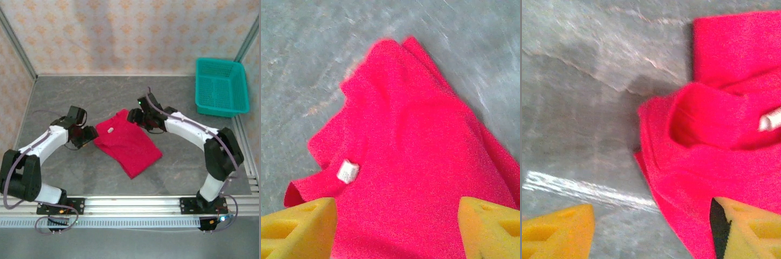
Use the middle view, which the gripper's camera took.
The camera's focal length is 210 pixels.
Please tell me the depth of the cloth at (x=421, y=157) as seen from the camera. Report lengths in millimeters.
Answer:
approximately 182 mm
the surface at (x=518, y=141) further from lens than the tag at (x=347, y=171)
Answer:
no
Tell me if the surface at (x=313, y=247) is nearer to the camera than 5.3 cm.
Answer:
no
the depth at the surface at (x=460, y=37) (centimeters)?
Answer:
approximately 18.4 cm
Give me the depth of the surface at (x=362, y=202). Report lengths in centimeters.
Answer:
approximately 21.5 cm
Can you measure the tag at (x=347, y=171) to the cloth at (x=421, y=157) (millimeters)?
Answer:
approximately 89 mm
